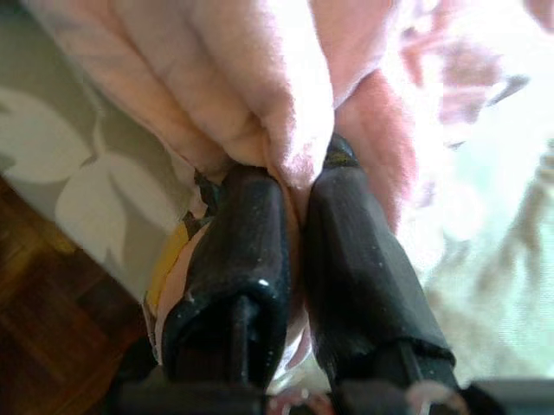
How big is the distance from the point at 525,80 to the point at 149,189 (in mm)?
123

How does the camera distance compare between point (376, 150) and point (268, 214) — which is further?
point (376, 150)

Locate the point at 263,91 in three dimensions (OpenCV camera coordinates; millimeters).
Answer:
(-2, -21, 65)

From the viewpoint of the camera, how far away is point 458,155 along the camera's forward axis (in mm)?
112

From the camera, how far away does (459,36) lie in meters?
0.093

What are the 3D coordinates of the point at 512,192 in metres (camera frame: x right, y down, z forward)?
(0.085, -0.004, 0.121)

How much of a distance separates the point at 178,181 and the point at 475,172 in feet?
0.327

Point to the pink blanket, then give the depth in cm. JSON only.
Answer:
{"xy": [277, 104], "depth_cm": 6.6}

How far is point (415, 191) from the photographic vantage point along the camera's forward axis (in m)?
0.087

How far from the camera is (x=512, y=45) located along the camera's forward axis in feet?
0.323

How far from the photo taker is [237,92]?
0.232 feet

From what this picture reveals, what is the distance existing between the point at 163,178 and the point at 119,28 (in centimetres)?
4.7

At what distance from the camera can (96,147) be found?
0.385 ft

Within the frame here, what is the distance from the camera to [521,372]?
0.117 m

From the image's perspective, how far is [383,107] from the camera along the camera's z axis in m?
0.087

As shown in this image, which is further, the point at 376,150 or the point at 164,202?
the point at 164,202

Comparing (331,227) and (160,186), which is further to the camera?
(160,186)

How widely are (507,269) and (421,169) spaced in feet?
0.211
